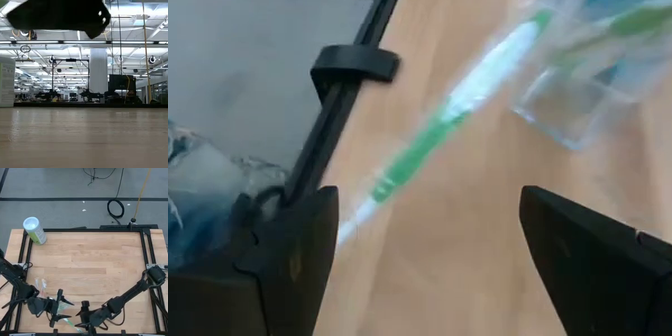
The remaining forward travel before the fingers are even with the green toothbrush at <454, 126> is 11.0 centimeters.
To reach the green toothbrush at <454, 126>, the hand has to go right.
